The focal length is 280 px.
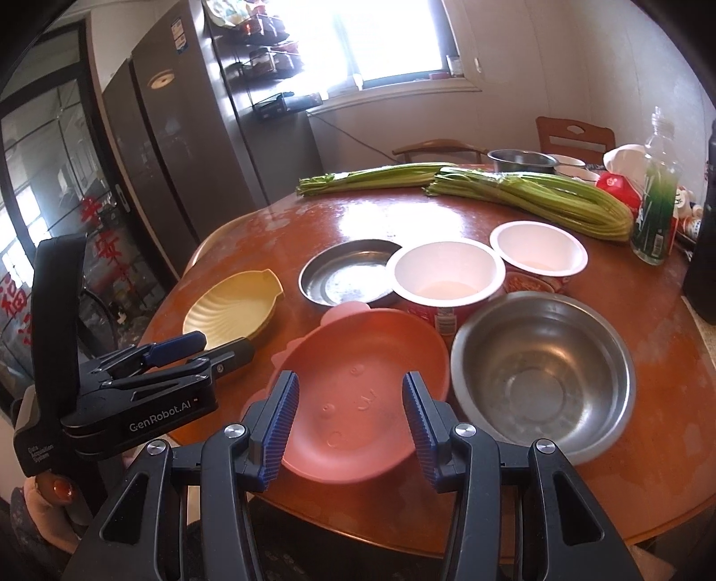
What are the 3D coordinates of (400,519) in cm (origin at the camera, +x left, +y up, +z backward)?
(-3.0, -13.6, -13.6)

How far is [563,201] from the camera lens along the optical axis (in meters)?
0.303

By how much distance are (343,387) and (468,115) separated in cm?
140.3

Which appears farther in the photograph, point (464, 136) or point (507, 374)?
point (464, 136)

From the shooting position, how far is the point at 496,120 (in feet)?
3.249

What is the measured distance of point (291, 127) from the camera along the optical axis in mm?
1109

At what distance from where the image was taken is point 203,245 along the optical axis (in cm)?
72.0

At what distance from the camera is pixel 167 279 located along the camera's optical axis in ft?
5.167

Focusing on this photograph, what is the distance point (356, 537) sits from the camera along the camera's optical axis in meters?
0.131

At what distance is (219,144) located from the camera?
2.695 ft

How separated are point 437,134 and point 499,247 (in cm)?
123.5

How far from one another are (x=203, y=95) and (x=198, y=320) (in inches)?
37.10

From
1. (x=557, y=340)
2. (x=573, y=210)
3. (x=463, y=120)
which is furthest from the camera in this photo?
(x=463, y=120)

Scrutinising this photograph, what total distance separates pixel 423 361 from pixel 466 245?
12.9cm

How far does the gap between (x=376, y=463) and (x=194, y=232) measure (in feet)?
4.635

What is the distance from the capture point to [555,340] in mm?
185

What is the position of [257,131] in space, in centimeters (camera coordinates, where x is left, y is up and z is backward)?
(39.1, 71.0, -91.2)

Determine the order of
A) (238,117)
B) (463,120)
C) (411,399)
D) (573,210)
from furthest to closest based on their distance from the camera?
(463,120) → (238,117) → (573,210) → (411,399)

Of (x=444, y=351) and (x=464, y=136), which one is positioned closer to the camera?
(x=444, y=351)

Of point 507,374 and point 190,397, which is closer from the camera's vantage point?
point 190,397

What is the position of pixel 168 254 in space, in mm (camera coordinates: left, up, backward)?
(1148, 323, -1419)

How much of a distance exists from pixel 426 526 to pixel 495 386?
0.383 ft

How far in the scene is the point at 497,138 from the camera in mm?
1044
